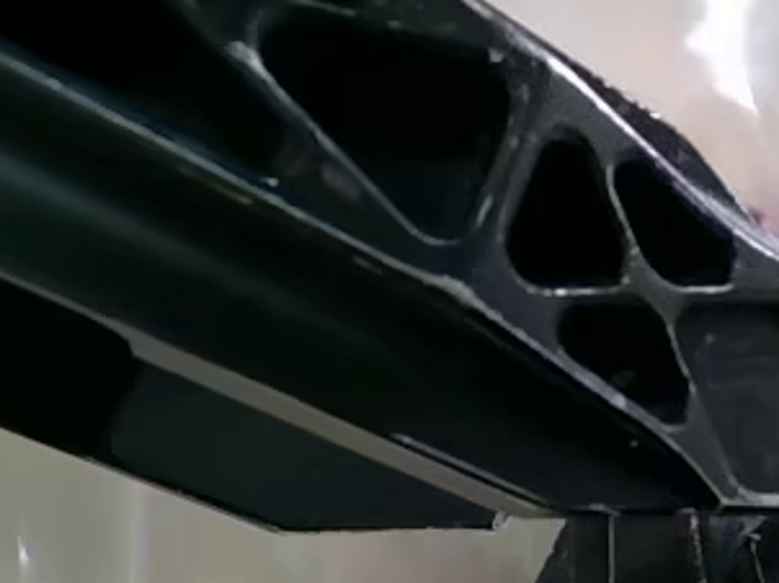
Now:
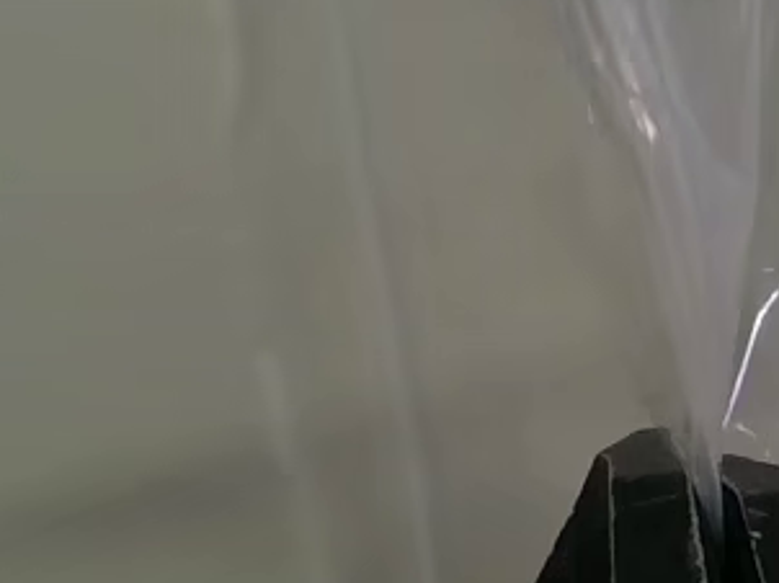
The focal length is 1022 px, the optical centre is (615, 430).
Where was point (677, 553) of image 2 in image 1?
on the gripper
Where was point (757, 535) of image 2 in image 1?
on the gripper
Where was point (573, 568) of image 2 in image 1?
on the gripper
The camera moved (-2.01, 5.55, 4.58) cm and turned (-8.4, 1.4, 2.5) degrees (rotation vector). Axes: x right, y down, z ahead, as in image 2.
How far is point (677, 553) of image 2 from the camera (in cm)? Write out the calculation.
Match in image 1: it moves with the camera, so can't triangulate
Depth: about 7.4 cm
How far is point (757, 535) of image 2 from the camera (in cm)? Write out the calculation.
Match in image 1: it moves with the camera, so can't triangulate
Depth: about 7.7 cm
